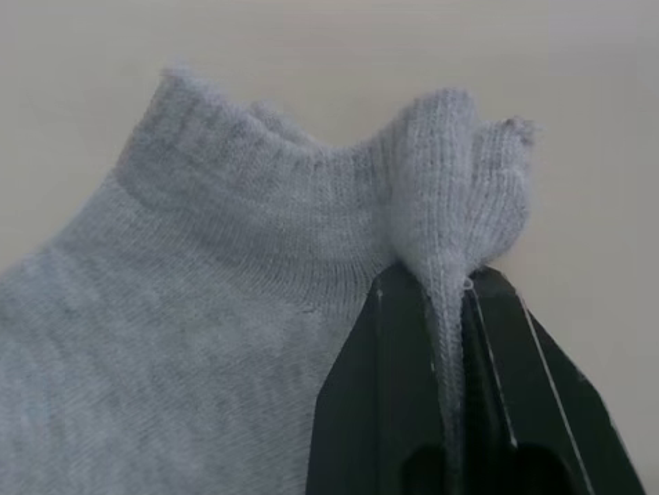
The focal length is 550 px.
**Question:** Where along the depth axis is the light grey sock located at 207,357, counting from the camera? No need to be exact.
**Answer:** ~92 mm.

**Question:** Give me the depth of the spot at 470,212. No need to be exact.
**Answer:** ~86 mm.

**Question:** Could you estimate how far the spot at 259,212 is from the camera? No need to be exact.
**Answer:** ~98 mm.

